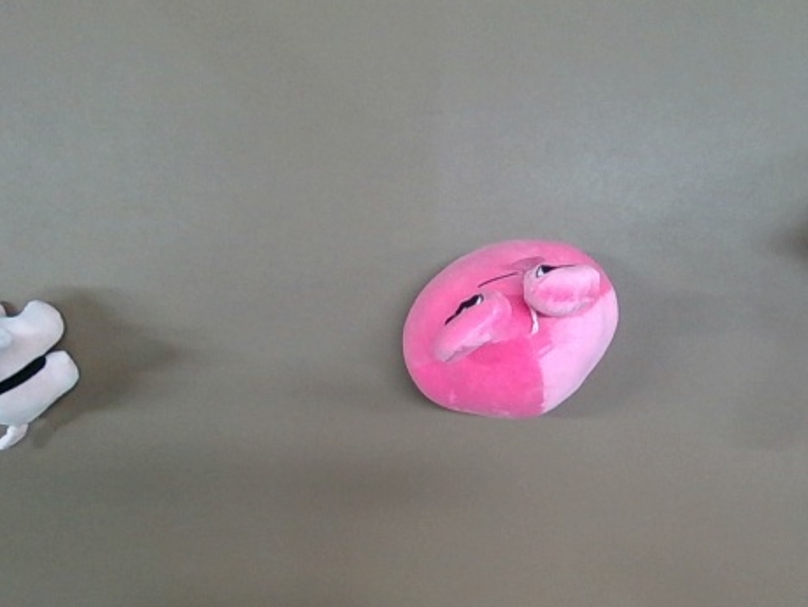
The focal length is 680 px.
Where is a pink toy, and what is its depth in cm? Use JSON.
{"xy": [514, 323], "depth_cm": 51.0}
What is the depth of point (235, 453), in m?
0.691
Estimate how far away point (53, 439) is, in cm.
68.7
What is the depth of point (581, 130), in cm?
63.3
